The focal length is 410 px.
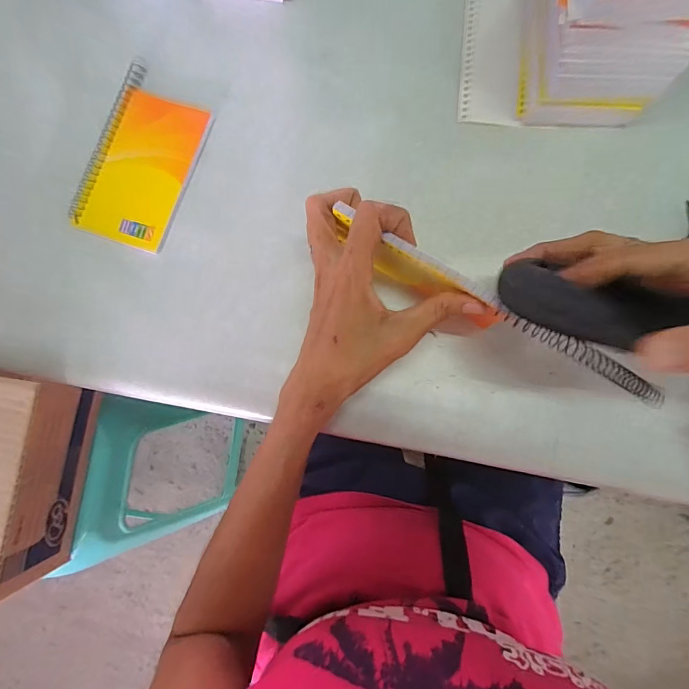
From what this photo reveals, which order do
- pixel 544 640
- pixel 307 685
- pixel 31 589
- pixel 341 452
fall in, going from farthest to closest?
pixel 31 589
pixel 341 452
pixel 544 640
pixel 307 685

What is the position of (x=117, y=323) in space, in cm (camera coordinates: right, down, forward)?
(-18.5, -1.7, 33.3)

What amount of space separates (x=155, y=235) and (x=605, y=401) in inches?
14.86

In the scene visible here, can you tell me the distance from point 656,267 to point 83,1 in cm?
51.5

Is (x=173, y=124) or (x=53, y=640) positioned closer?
(x=173, y=124)

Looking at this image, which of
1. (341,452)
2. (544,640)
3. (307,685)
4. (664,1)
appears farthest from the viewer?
(341,452)

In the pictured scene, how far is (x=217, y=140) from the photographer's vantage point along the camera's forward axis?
34.9 centimetres

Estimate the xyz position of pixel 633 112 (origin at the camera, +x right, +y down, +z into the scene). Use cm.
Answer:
(22.2, -17.8, 31.3)

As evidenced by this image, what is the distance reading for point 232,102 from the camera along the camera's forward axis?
0.352 meters

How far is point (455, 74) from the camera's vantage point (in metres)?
0.345

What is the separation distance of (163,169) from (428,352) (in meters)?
0.269

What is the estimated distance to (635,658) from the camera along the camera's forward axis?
96.3cm

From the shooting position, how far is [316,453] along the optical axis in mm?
494

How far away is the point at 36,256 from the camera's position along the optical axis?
1.108 feet

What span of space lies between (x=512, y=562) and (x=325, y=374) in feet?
0.956

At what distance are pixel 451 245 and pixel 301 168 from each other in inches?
5.55

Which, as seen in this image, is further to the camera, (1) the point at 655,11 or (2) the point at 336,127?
(2) the point at 336,127

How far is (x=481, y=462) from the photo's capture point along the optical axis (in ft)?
1.012

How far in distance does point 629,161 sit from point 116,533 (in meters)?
0.771

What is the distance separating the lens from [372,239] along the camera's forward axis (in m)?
0.245

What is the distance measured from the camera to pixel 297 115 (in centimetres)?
34.5

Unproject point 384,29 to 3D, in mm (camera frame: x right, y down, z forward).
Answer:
(35, -274, 355)

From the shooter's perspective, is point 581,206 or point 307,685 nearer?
point 307,685
